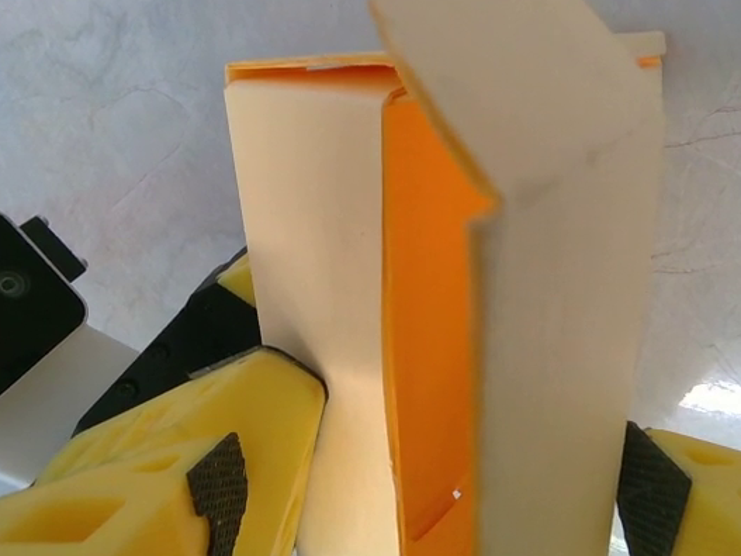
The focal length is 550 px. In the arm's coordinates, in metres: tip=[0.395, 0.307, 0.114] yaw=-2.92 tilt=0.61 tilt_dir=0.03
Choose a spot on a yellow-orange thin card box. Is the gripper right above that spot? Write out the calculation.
Yellow-orange thin card box: at (539, 293)
Spot straight below the gripper: (611, 267)
Error right in the picture ≈ 0.020 m (measured parallel to the ground, though from here the point appears left of the landing spot)
Error up in the picture ≈ 0.038 m (measured parallel to the ground, though from here the point appears below the landing spot)
Picture right, in the arm's axes = (cos(yaw), sin(yaw)) = (cos(-2.92), sin(-2.92)) = (-0.976, -0.220)
Picture up, in the arm's axes = (-sin(yaw), cos(yaw)) = (0.220, -0.976)
Move = error right × picture right + error up × picture up = 0.020 × (-0.976, -0.220) + 0.038 × (0.220, -0.976) = (-0.011, -0.041) m
Goal = tip + move = (0.395, 0.307) + (-0.011, -0.041) = (0.384, 0.266) m
Length of the move = √((-0.011)² + (-0.041)²) = 0.042 m
Lined up (within 0.02 m)? 0.042 ≥ 0.02, so no
